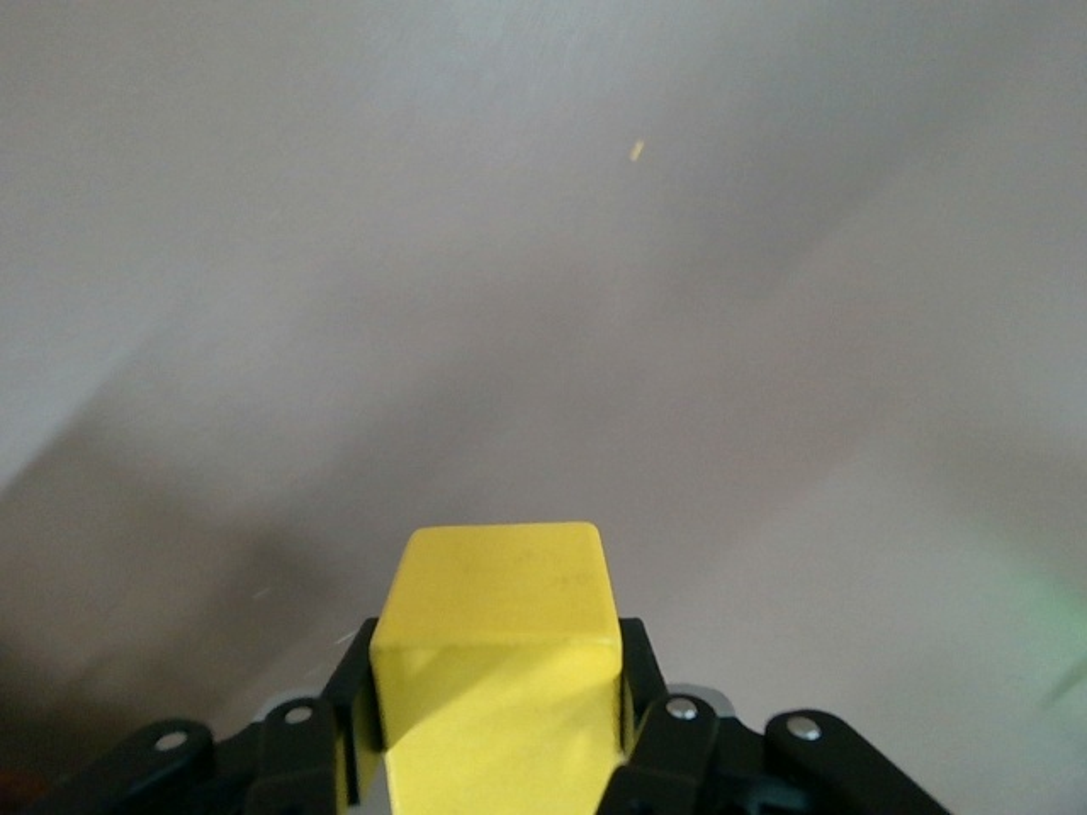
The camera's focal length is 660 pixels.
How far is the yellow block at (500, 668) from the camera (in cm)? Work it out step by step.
Physical size ≈ 4.7 cm
Edges: (374, 668), (620, 668)
Apparent size = 620 − 374 = 246 px
Depth = focal length × physical size ÷ apparent size = 660 × 4.7 ÷ 246 = 12.6 cm
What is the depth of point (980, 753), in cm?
47.7
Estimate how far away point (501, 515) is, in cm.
36.2
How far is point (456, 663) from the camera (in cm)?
12.2
